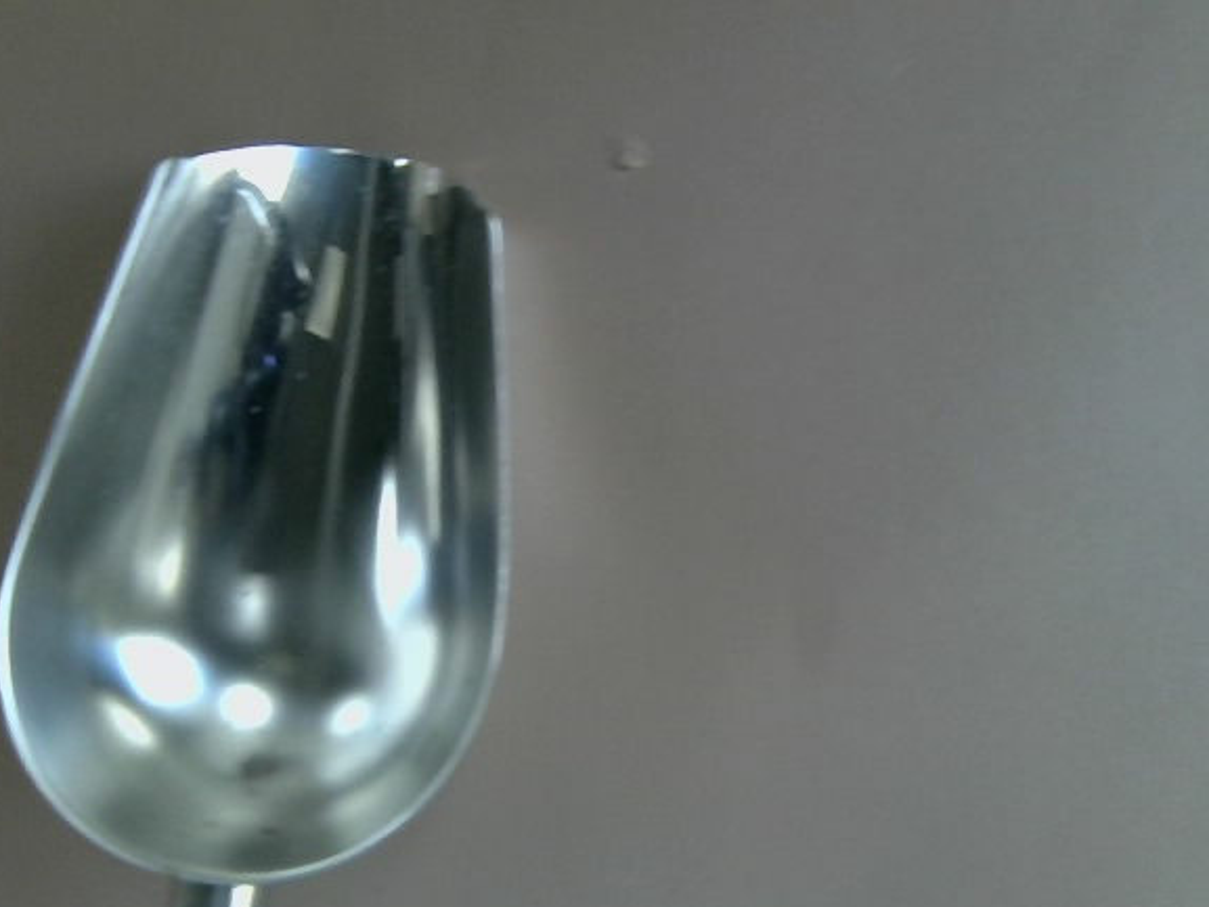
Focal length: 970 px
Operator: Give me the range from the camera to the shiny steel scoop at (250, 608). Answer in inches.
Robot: 8in
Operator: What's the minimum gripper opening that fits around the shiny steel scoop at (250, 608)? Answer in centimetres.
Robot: 9cm
